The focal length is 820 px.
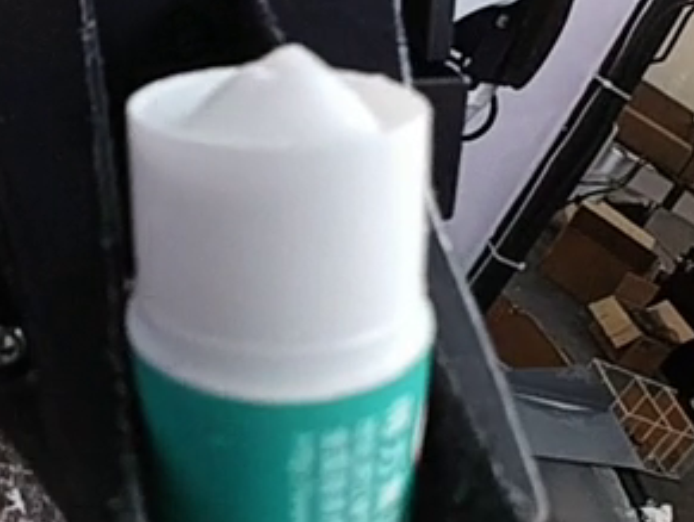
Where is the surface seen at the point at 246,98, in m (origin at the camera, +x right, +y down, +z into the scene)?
(-0.006, -0.010, 0.052)

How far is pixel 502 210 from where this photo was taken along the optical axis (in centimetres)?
80.7

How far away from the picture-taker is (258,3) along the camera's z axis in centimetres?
10.1

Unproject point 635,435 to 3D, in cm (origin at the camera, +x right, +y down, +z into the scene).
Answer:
(104.3, 61.8, 278.4)

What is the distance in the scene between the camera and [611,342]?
3.479m

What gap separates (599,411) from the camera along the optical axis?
0.986 meters

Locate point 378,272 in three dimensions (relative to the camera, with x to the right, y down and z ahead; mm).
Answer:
(2, 1, 55)

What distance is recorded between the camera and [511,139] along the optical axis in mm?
766

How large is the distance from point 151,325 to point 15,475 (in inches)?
19.65

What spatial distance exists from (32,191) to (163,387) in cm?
3.5

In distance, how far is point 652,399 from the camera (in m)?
2.956

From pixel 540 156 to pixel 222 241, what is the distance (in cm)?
76.2

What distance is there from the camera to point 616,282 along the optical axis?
11.929 feet

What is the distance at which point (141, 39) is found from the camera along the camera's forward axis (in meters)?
0.101

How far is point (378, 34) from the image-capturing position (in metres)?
0.104

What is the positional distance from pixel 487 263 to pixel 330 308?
31.00 inches
